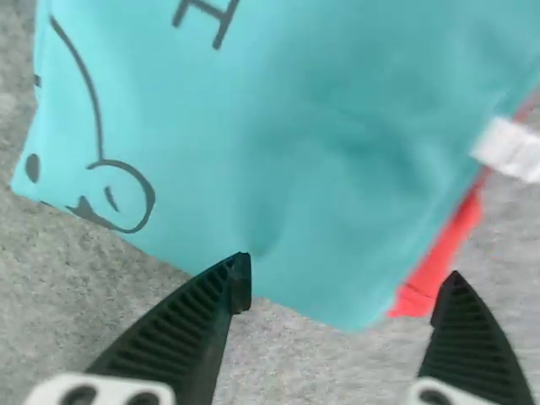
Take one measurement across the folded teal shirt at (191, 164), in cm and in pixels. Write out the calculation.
Physical size: about 19.3 cm
Edges: (16, 164), (478, 164)
Apparent size = 478 - 16 = 462 px
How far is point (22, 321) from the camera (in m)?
0.22
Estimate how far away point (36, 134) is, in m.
0.16
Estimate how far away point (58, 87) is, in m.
0.15
